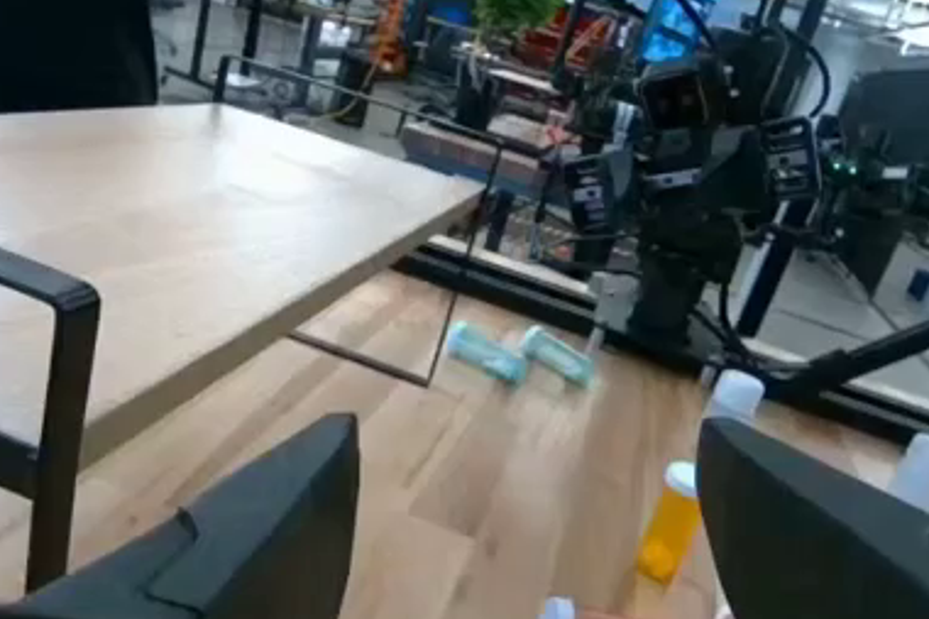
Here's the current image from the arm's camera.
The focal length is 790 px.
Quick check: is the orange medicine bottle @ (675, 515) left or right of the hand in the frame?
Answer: Right
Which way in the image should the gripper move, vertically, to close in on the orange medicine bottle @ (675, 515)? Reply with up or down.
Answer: Down
